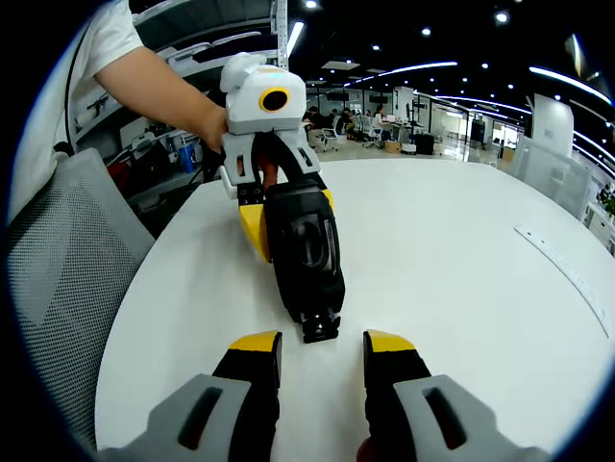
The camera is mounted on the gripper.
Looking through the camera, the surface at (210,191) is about 418 mm away.
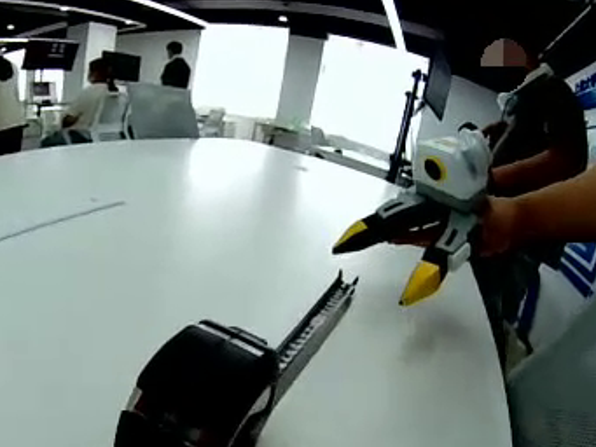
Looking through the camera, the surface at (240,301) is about 336 mm away.
